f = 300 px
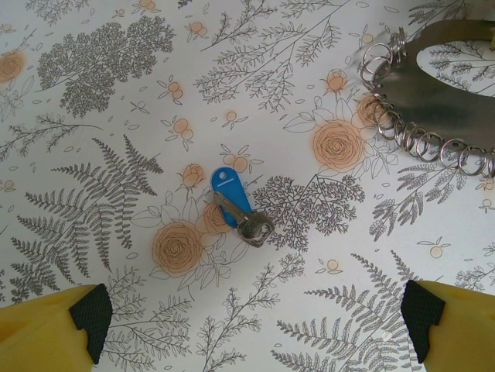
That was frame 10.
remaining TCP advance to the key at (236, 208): 13 centimeters.
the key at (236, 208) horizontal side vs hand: Left.
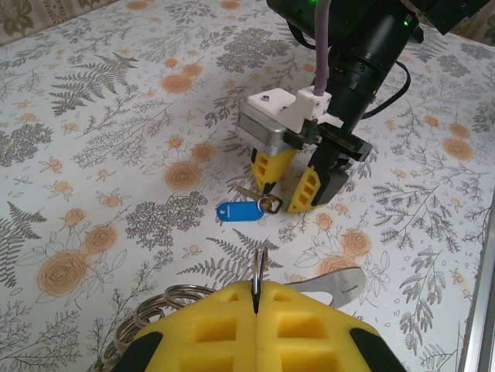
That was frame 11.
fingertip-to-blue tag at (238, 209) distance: 22 centimeters.
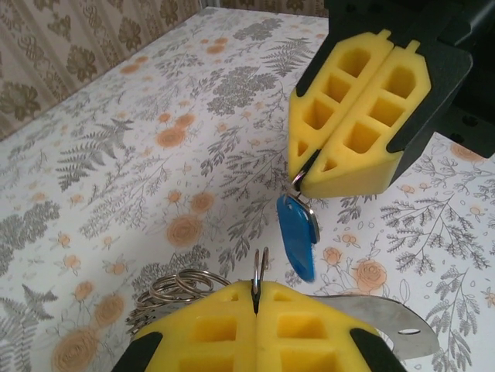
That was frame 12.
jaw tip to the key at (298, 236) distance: 4 centimeters.
